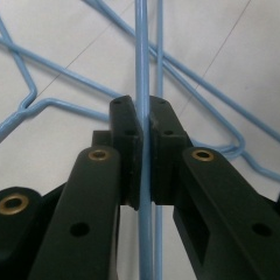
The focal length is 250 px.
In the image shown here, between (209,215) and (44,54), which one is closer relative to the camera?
(209,215)

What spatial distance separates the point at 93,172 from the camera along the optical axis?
7.2 cm

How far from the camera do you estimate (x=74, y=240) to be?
50mm

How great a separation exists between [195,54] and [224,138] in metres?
0.083

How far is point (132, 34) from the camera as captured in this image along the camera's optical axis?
0.718ft

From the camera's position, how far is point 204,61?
232mm

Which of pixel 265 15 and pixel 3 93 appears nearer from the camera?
pixel 3 93

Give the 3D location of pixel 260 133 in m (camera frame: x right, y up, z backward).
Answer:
(0.098, 0.005, -0.215)

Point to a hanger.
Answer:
[141, 70]

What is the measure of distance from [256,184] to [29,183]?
160mm

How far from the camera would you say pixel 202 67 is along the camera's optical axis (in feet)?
0.748

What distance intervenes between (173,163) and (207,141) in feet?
0.381

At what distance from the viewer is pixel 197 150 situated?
3.35 inches

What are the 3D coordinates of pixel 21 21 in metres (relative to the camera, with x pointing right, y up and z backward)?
(-0.095, 0.095, -0.195)

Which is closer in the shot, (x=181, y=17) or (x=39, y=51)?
(x=39, y=51)

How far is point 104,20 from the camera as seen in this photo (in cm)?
21.9

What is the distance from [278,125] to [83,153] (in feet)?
0.652

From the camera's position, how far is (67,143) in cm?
16.6
